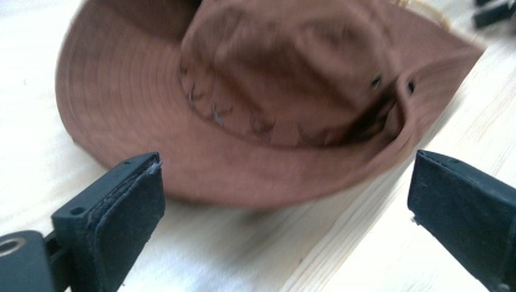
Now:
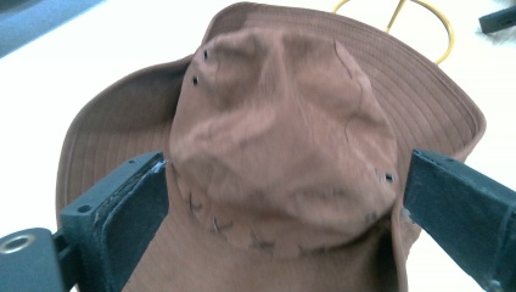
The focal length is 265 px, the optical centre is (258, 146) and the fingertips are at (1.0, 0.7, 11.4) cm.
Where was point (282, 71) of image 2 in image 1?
out of view
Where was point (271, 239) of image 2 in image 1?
[272, 119]
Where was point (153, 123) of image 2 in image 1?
[169, 36]
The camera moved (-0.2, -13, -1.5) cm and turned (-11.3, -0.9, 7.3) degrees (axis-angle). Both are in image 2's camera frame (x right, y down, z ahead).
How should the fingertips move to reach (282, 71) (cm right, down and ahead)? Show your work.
Match in image 1: out of view, so can't triangulate
Estimated depth ~ 16.6 cm
Right of the camera = (x - centre x) * depth / focal length = (282 - 258) * 16.6 / 265 = 1.5 cm
Down from the camera = (y - centre y) * depth / focal length = (71 - 146) * 16.6 / 265 = -4.7 cm
From the fingertips = (right, down, depth) - fingertips = (1.5, -4.7, 16.6) - (1.0, 0.7, 11.4) = (0.5, -5.4, 5.2) cm
Is that point where the fingertips would close? no
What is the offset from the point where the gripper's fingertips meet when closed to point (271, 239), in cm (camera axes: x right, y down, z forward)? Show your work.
Match in image 1: (272, 119)
Lens distortion: small
Without the rotation = (272, 119) rotated by (11.3, 0.9, -7.3) degrees = (270, 63)
Disparity in y = 63 - 239 = -176 px
Pixels from centre = 63 - 146 = -83 px
Depth = (focal length * move down - pixels from centre * move ahead) / disparity = (265 * (-13) - (-83) * (-1.5)) / (-176) = (-3445 - 124.5) / (-176) = -3569.5 / (-176) = 20.3 cm
Right of the camera = (x - centre x) * depth / focal length = (271 - 258) * 20.3 / 265 = 1.0 cm
Down from the camera = (y - centre y) * depth / focal length = (239 - 146) * 20.3 / 265 = 7.1 cm
From the fingertips = (right, down, depth) - fingertips = (1.0, 7.1, 20.3) - (1.0, 0.7, 11.4) = (0.0, 6.4, 8.9) cm
Is that point where the fingertips would close? no
